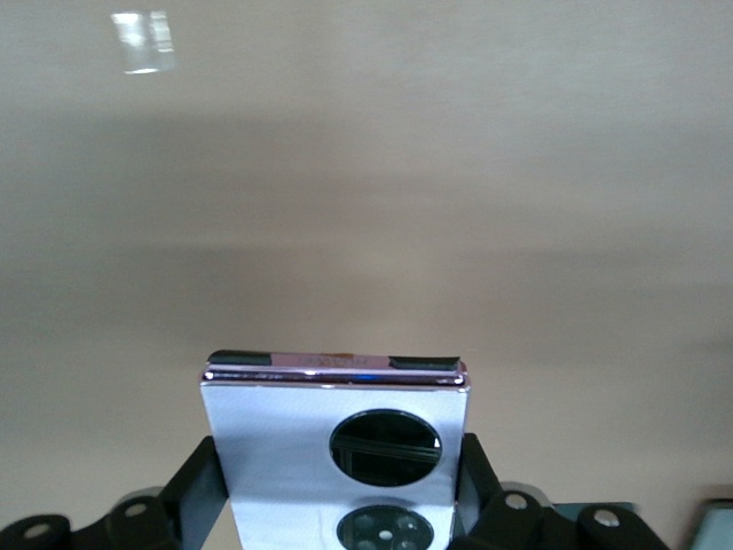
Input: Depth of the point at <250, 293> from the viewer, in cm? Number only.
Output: 30.3
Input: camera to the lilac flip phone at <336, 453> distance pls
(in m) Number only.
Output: 0.129
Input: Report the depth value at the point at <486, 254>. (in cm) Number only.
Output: 29.9
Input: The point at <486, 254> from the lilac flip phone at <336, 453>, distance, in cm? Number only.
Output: 20.3
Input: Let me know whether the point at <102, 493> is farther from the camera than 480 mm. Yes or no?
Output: no
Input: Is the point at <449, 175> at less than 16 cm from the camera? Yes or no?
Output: no
